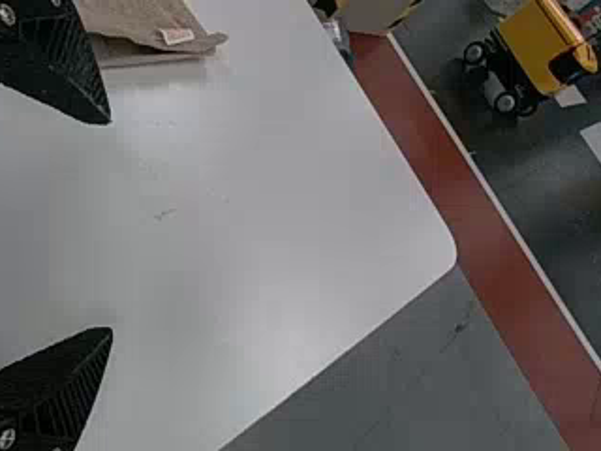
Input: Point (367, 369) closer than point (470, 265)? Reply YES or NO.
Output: YES
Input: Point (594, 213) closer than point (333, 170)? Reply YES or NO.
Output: NO
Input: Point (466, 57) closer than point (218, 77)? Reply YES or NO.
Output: NO
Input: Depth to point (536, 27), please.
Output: Maybe 3.36m.
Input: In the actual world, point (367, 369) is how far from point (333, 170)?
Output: Around 1.23m.
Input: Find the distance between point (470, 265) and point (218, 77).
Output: About 2.12m apart.
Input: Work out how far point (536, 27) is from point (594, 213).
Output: Estimated: 1.89m.
